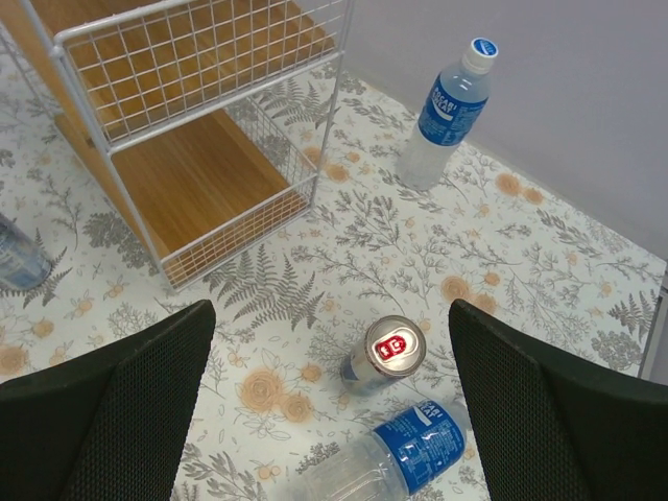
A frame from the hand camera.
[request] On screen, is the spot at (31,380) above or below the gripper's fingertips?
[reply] Below.
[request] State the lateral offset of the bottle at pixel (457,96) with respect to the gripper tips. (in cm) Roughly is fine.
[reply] 13 centimeters right.
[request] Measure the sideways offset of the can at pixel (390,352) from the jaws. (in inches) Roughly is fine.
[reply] 2 inches right.
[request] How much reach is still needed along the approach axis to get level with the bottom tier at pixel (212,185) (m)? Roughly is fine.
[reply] Approximately 0.32 meters.
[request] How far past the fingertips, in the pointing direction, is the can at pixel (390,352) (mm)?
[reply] Approximately 73 millimeters.
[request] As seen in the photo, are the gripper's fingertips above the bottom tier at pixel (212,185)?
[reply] No.
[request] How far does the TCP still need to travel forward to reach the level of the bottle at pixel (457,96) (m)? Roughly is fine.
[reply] Approximately 0.33 meters.
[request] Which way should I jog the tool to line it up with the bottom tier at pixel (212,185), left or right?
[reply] Left.
